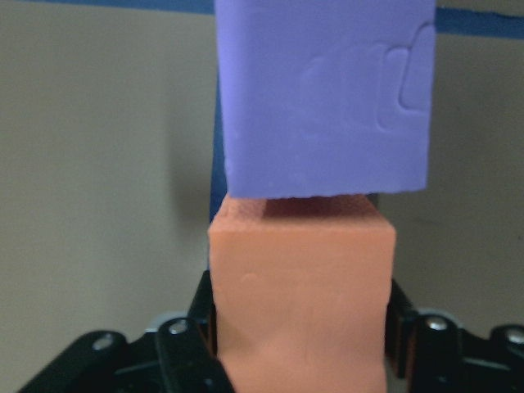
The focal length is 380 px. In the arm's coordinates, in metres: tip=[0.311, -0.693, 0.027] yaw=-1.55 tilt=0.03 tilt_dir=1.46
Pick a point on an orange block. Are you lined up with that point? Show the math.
Orange block: at (299, 295)
Going straight down, the gripper lands at: (296, 288)
Offset right in the picture ≈ 0.000 m
Offset up in the picture ≈ 0.014 m
Picture right, in the arm's axes = (cos(yaw), sin(yaw)) = (cos(-1.55), sin(-1.55)) = (0.021, -1.000)
Picture up, in the arm's axes = (-sin(yaw), cos(yaw)) = (1.000, 0.021)
Move = offset right · picture right + offset up · picture up = 0.000 · (0.021, -1.000) + 0.014 · (1.000, 0.021) = (0.014, 0.000) m
Target = tip + move = (0.311, -0.693) + (0.014, 0.000) = (0.325, -0.693) m
Length of the move = √(0.014² + 0.000²) = 0.014 m
Lined up (within 0.02 m)? 0.014 < 0.02, so yes
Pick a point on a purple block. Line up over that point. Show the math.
Purple block: at (323, 98)
Going straight down, the gripper lands at: (296, 288)
Offset right in the picture ≈ 0.007 m
Offset up in the picture ≈ 0.075 m
Picture right, in the arm's axes = (cos(yaw), sin(yaw)) = (cos(-1.55), sin(-1.55)) = (0.021, -1.000)
Picture up, in the arm's axes = (-sin(yaw), cos(yaw)) = (1.000, 0.021)
Move = offset right · picture right + offset up · picture up = 0.007 · (0.021, -1.000) + 0.075 · (1.000, 0.021) = (0.075, -0.005) m
Target = tip + move = (0.311, -0.693) + (0.075, -0.005) = (0.386, -0.698) m
Length of the move = √(0.075² + (-0.005)²) = 0.075 m
Lined up to begin with (within 0.02 m)? 0.075 ≥ 0.02, so no
